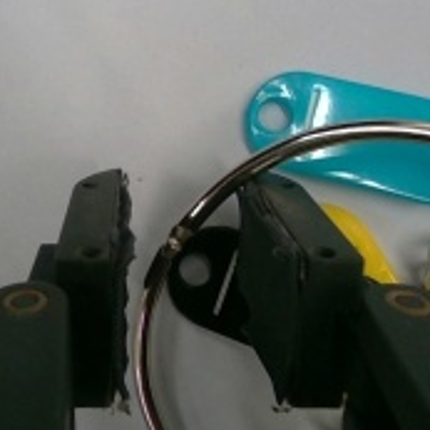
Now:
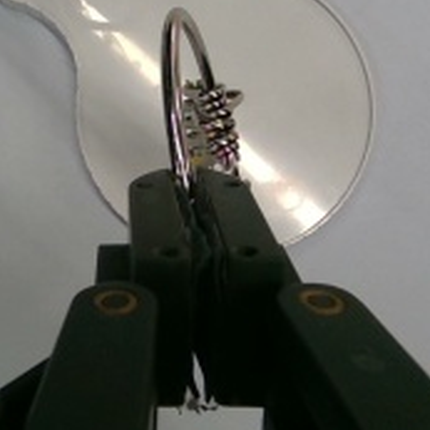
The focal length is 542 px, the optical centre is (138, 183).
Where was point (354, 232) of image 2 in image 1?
out of view
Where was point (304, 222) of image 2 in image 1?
out of view
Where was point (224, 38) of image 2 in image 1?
out of view
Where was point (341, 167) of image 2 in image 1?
out of view
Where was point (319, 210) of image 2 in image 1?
out of view
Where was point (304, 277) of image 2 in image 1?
out of view
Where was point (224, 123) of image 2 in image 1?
moved
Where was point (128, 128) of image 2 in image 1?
out of view
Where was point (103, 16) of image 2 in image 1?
out of view
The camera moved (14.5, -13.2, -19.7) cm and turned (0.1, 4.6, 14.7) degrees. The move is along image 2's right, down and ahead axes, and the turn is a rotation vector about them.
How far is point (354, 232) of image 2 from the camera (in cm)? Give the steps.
Same point in image 1: out of view, so can't triangulate
Depth by eye ≈ 31.5 cm
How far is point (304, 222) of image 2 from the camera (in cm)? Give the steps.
Same point in image 1: out of view, so can't triangulate
Depth by eye ≈ 30.4 cm
